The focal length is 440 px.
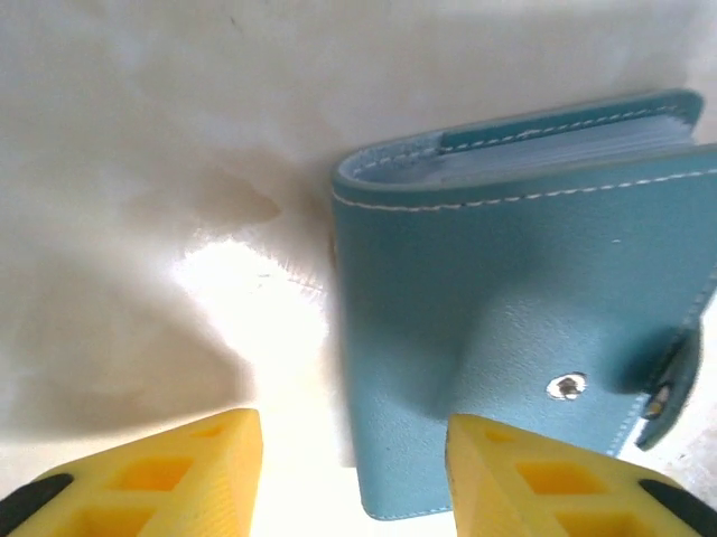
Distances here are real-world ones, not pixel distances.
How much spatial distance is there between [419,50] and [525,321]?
0.051 meters

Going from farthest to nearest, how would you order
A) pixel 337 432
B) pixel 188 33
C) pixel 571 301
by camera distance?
pixel 337 432, pixel 571 301, pixel 188 33

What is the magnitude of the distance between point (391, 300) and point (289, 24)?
0.149 ft

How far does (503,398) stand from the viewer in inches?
3.78

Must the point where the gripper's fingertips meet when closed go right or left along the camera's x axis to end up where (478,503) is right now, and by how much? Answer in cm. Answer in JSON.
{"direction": "right", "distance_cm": 2.0}

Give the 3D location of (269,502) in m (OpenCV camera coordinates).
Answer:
(-0.024, 0.068, 0.128)

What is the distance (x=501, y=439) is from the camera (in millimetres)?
77

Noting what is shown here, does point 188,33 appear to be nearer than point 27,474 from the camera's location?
Yes

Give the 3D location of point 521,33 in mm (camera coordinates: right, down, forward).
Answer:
(29, -41, 74)

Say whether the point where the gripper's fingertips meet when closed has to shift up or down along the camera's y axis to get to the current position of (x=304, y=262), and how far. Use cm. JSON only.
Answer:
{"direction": "up", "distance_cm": 3.6}

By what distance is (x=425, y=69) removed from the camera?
7.1 centimetres

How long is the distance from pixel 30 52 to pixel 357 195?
0.145 feet

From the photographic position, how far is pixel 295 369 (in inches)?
3.94

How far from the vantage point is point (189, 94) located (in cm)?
6.1

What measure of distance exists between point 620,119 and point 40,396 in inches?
4.79

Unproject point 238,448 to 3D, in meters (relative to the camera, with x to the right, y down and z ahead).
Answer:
(-0.020, 0.031, 0.077)

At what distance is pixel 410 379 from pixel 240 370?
36 mm

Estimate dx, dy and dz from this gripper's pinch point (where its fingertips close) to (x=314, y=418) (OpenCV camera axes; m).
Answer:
(-0.010, 0.004, 0.020)

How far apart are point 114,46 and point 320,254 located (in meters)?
0.046

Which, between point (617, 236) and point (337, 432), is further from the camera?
point (337, 432)

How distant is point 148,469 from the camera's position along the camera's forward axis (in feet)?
0.233

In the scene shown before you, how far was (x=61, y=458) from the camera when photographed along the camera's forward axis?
0.089 meters

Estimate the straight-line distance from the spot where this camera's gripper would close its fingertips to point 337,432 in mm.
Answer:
29

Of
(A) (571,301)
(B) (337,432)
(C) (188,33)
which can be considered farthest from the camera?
(B) (337,432)

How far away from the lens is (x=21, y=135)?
56 mm

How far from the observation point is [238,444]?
0.077 m
